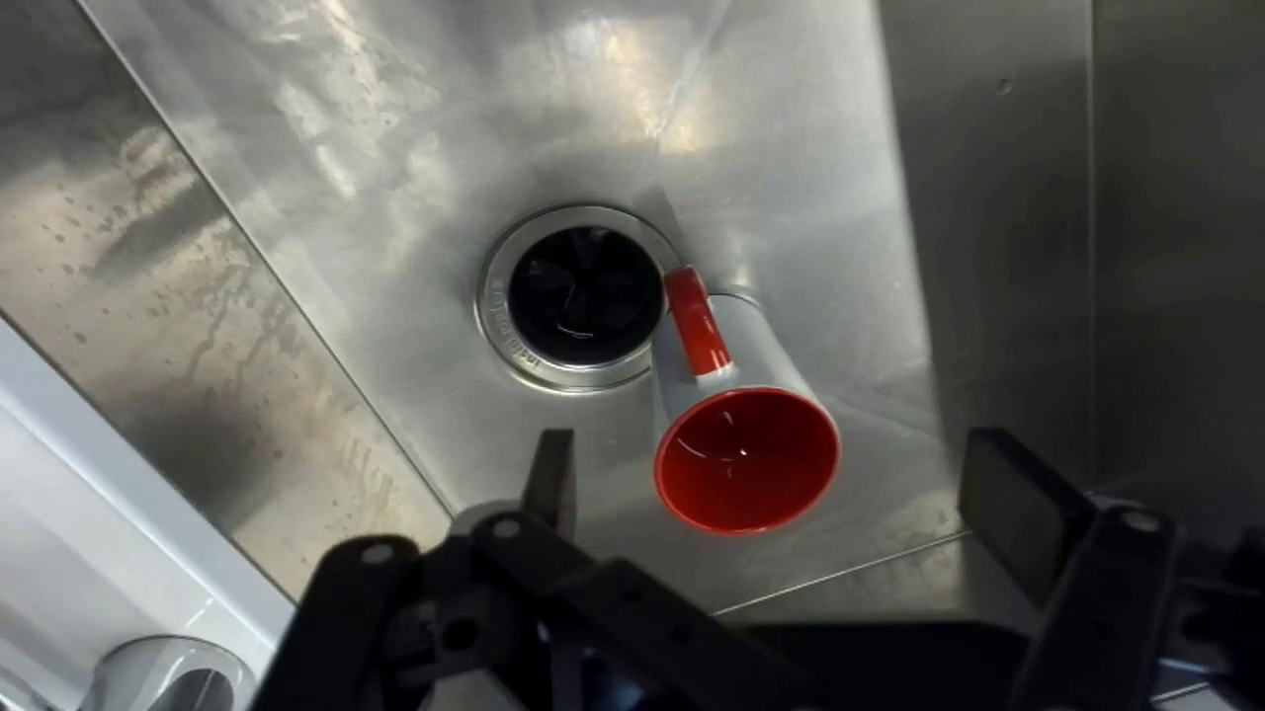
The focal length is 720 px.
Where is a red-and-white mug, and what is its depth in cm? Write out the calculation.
Pixel: (748, 442)
Opposite edges: (743, 300), (749, 532)
Apparent span = sqrt((749 - 743)^2 + (532 - 300)^2) = 232 px
True span ≈ 12.5 cm
Depth = focal length * true span / apparent span = 720 * 12.5 / 232 = 38.8 cm
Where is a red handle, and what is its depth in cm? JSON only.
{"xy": [687, 292], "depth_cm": 32.7}
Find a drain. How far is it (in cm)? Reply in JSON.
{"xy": [581, 260], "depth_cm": 42.0}
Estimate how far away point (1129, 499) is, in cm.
47.6
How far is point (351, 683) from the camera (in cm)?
8.2
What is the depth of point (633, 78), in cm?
34.1
